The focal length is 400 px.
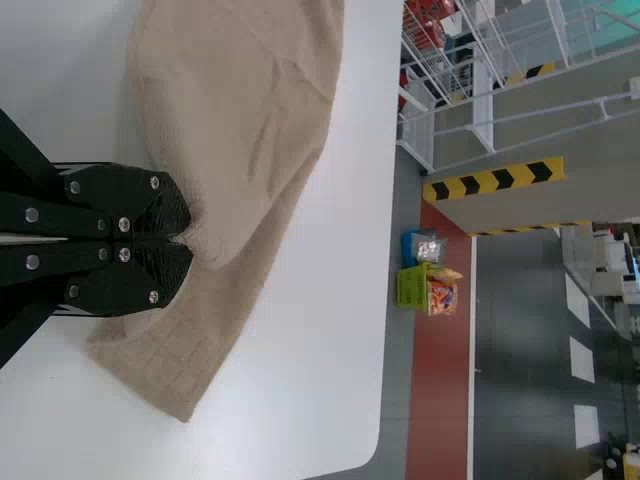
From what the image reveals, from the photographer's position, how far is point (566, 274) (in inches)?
230.76

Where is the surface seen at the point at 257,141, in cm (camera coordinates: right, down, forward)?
(-7.4, -10.7, 43.7)

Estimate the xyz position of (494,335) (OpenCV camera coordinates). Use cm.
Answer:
(141.7, 81.9, 327.1)

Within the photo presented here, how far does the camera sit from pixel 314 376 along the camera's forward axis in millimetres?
466

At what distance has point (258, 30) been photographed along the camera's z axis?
452mm

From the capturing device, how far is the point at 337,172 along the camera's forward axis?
54.5 centimetres

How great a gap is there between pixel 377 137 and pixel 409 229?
5.790 feet

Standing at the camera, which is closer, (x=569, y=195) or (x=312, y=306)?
(x=312, y=306)

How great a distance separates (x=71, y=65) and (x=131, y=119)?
0.06m

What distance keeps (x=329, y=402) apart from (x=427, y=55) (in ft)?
6.92

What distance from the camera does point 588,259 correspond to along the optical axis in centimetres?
602.0

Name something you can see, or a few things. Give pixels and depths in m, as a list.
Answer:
- towel [241, 131]: 0.421 m

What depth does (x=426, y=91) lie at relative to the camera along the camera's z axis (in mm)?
2491

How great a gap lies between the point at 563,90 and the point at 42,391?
8.436 ft

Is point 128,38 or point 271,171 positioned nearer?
point 128,38

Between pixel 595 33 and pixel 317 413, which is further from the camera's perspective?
pixel 595 33

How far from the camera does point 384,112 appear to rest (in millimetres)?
659

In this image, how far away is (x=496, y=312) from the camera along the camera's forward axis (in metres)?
3.36
